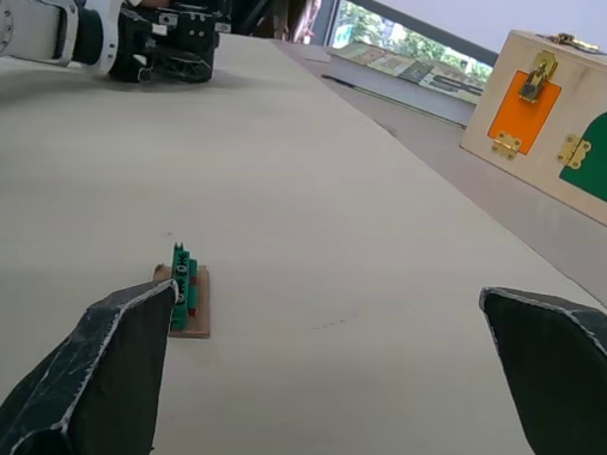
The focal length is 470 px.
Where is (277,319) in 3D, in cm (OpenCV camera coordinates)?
(-1.4, 4.8, 24.4)

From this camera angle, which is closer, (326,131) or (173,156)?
(173,156)

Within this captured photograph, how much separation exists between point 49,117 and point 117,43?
10.7cm

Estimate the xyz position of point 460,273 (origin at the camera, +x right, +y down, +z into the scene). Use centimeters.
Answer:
(10.8, 3.2, 32.4)

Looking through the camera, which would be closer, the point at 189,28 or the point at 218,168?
the point at 218,168

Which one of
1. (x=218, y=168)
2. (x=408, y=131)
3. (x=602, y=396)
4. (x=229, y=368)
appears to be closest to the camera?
(x=602, y=396)

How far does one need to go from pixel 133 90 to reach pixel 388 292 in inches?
13.04

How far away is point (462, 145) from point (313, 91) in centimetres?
19.3

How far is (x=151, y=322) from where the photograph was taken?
87mm

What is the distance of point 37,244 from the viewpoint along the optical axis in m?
0.250

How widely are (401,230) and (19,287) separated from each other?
249 mm

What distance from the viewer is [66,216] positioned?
275 mm

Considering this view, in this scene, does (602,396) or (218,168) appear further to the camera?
(218,168)

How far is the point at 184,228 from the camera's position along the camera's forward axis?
292mm

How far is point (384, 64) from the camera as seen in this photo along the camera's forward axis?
0.671m

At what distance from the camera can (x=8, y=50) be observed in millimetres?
378

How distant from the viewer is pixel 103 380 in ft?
0.214

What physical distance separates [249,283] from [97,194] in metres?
0.121

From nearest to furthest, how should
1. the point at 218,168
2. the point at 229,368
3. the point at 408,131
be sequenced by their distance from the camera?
the point at 229,368, the point at 218,168, the point at 408,131

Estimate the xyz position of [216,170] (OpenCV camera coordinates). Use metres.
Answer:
(-0.067, -0.043, 0.366)

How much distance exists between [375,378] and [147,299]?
16.4 cm

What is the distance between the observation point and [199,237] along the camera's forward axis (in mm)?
289

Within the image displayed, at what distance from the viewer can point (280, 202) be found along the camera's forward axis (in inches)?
13.59
